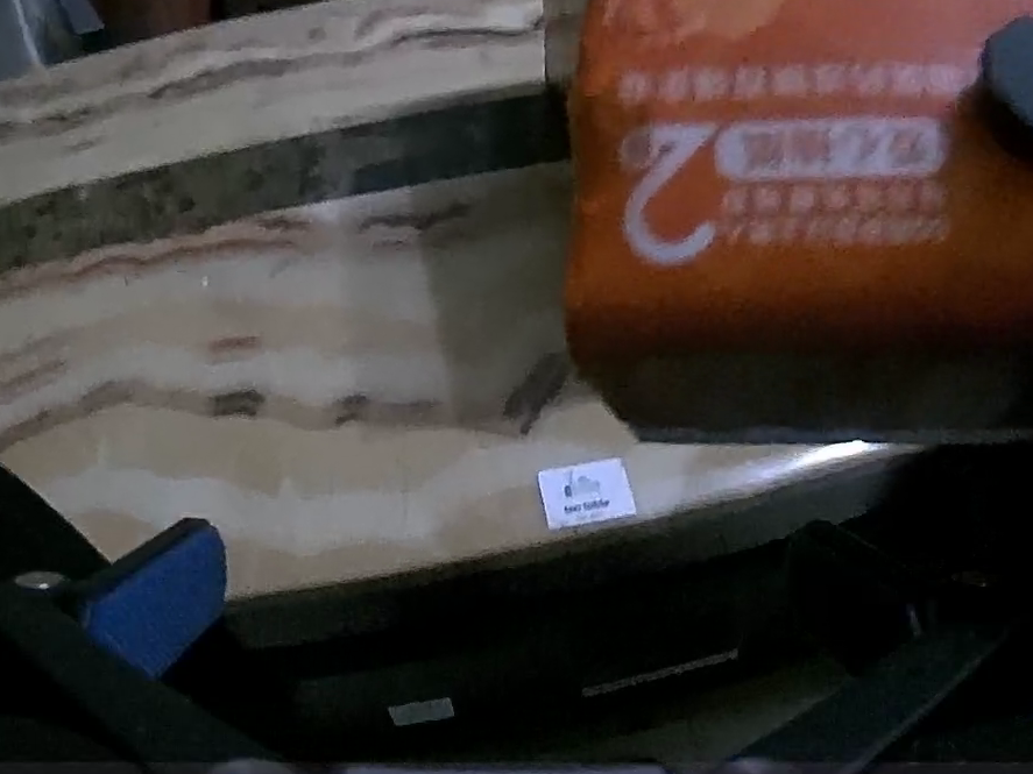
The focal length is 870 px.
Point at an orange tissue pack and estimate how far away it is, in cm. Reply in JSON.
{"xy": [865, 154], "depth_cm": 9.9}
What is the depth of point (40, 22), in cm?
132.9
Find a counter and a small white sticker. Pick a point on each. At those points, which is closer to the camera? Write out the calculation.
Counter: at (248, 270), depth ≈ 55.5 cm
Small white sticker: at (586, 494), depth ≈ 41.5 cm
Comparison: 41.5 < 55.5
Answer: small white sticker
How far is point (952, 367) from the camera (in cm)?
9.6
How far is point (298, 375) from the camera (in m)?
0.48
